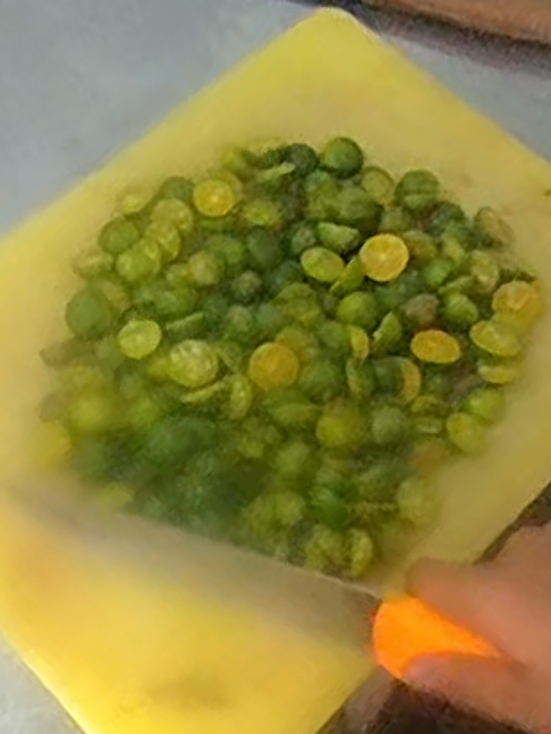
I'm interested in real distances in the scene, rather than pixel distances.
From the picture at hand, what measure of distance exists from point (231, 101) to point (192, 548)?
26.6 cm

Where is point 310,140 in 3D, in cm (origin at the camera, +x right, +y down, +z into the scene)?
(2.0, -13.2, 59.0)

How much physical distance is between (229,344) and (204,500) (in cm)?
8.3

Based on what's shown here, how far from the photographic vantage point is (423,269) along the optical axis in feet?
1.77

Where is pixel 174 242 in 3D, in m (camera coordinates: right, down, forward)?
(-0.055, -0.067, 0.542)

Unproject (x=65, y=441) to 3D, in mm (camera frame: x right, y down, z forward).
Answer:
(-104, 37, 493)

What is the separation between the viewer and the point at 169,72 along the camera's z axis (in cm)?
64.4

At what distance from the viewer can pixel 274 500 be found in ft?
1.59

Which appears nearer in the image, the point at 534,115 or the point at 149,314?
the point at 149,314

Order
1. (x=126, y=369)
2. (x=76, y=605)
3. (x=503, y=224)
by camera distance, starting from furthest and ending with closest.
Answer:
(x=503, y=224), (x=126, y=369), (x=76, y=605)

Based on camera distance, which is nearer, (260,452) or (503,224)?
(260,452)

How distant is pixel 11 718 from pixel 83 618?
6.0 cm

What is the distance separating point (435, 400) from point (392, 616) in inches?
4.57

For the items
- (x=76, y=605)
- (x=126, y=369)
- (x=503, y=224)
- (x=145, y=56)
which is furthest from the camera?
(x=145, y=56)

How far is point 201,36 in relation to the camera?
64.9 centimetres

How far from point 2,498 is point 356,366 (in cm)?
18.7

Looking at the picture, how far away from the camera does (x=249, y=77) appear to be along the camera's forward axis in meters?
0.58

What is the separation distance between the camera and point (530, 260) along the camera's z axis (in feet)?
1.87

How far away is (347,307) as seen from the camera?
1.730 ft

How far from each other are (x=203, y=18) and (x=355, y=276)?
0.23 m

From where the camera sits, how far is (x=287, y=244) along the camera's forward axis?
554mm

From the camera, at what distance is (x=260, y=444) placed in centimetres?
49.5

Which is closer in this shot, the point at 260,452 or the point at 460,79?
the point at 260,452
